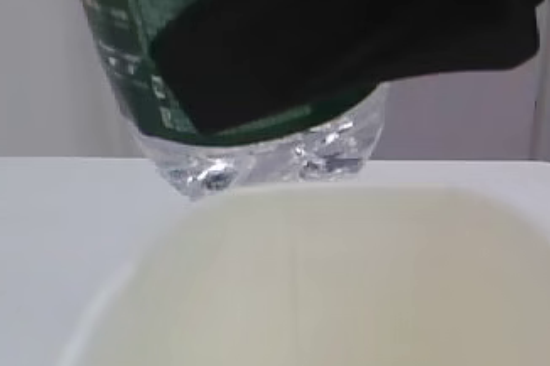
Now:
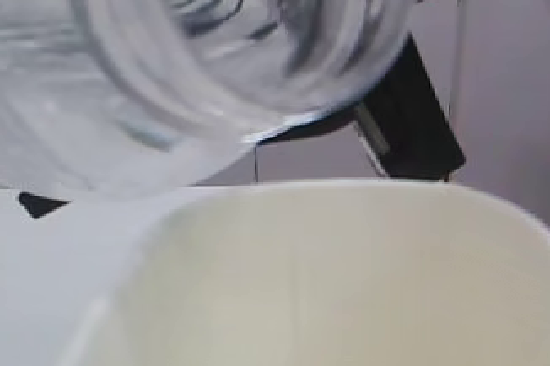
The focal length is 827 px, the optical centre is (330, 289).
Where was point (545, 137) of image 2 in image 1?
out of view
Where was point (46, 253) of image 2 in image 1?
[158, 212]
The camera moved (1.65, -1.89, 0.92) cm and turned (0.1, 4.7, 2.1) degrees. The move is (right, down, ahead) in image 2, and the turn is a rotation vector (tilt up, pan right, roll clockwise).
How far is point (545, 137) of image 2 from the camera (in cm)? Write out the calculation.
Match in image 1: out of view, so can't triangulate
Depth ~ 185.1 cm
